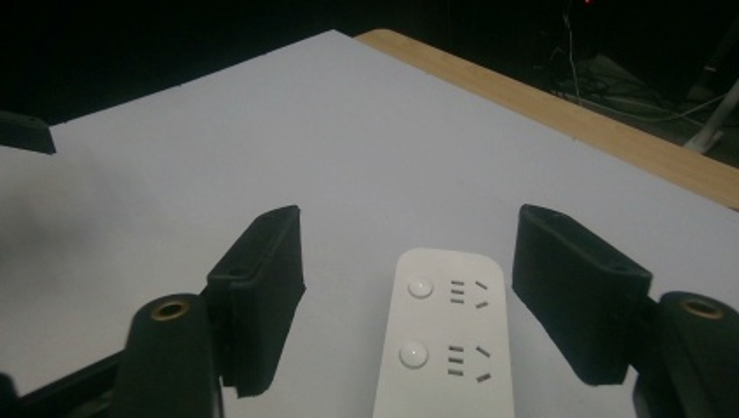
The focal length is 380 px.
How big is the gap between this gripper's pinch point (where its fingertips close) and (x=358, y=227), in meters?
0.190

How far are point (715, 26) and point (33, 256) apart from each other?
1957 mm

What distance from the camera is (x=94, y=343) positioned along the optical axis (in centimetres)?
23.7

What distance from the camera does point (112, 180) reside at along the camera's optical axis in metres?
0.346

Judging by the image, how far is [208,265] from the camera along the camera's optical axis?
278 millimetres

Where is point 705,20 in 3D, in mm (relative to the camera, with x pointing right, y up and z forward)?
(1217, 684, 1368)

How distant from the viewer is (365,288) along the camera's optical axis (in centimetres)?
26.3

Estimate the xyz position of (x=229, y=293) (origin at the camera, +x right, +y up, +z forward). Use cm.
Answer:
(-2.5, -1.5, 6.7)

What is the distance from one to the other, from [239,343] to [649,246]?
1.046 ft

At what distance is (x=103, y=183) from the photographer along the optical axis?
343 mm

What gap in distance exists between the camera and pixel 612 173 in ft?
1.116

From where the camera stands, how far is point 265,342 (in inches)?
2.85

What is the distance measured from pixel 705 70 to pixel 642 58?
0.221 metres

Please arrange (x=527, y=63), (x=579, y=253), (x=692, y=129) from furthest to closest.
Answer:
(x=527, y=63)
(x=692, y=129)
(x=579, y=253)

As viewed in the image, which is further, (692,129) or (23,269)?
(692,129)

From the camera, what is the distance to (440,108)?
0.419 m

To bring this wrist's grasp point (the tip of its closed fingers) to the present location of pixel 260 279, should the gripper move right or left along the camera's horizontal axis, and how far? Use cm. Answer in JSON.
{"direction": "left", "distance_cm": 2.9}

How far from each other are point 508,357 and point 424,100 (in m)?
0.310

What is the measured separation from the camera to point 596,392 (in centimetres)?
21.3

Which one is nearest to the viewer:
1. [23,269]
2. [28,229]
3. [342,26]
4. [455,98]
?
[23,269]

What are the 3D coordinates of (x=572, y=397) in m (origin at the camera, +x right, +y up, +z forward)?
(0.115, -0.107, 0.212)

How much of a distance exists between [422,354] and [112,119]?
1.374ft

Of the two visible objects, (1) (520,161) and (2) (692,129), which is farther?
(2) (692,129)

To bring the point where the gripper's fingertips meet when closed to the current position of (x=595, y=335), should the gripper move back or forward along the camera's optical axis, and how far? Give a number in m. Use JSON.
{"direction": "back", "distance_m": 0.040}

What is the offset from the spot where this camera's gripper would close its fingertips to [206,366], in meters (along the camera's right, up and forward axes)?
(-0.032, -0.016, -0.059)

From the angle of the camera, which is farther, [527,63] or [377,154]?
[527,63]

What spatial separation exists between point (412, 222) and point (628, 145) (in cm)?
24.2
